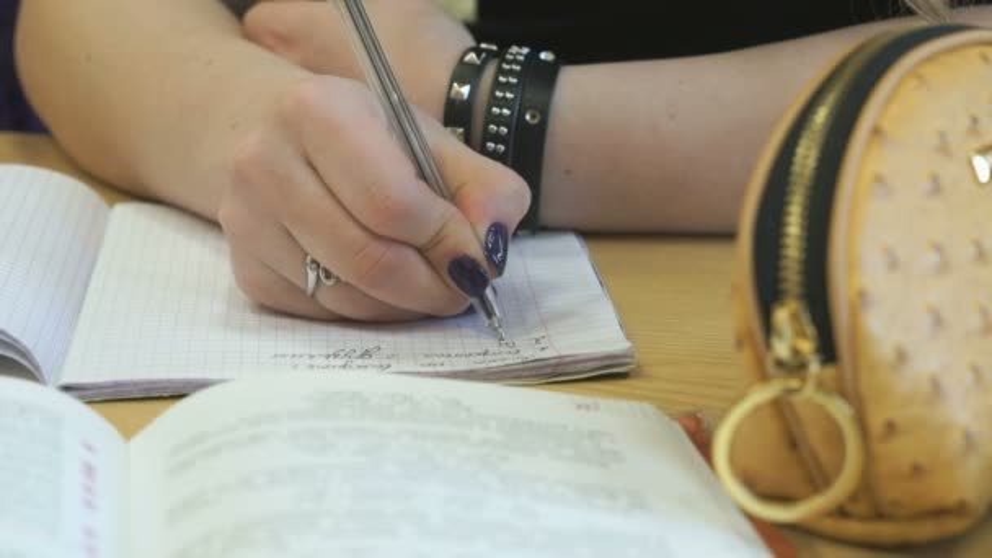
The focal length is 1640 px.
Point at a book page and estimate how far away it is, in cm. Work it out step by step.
Position in the image: (234, 336)
Opposite edges: (87, 312), (620, 332)
Apparent size = √((620 - 87)² + (332 - 312)²) = 533 px
Actual size ≈ 16.3 cm
Depth = focal length · actual size / apparent size = 1640 · 16.3 / 533 = 50.2 cm
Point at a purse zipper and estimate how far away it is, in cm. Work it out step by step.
Position in the image: (814, 203)
Opposite edges: (775, 369), (867, 43)
Apparent size = √((867 - 775)² + (369 - 43)²) = 339 px
Actual size ≈ 7.8 cm
Depth = focal length · actual size / apparent size = 1640 · 7.8 / 339 = 37.7 cm
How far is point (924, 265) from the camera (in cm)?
37.9
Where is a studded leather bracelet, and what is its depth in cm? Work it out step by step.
Position in the image: (506, 111)
Opposite edges: (490, 44), (535, 229)
Apparent size = √((535 - 490)² + (229 - 44)²) = 190 px
Actual size ≈ 6.6 cm
Depth = focal length · actual size / apparent size = 1640 · 6.6 / 190 = 57.0 cm
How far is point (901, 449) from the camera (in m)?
0.377
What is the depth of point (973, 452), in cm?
38.1
